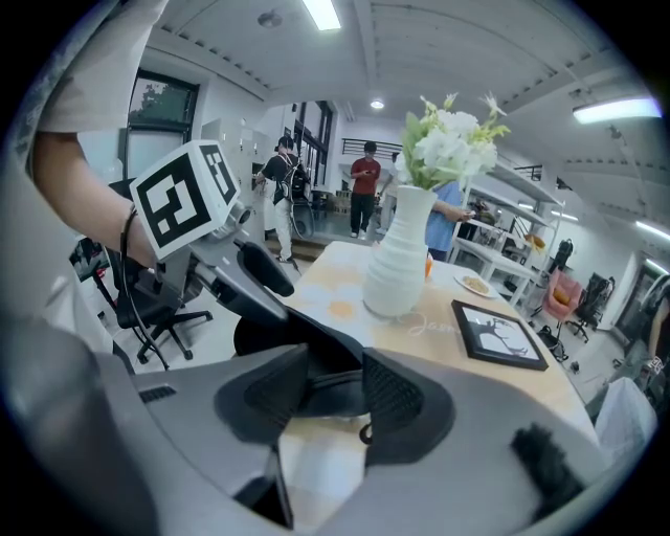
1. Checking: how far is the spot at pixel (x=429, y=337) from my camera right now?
~22.3cm
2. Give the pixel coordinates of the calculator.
There isn't a calculator in this view.
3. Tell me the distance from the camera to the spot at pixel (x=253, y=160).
~185.1cm
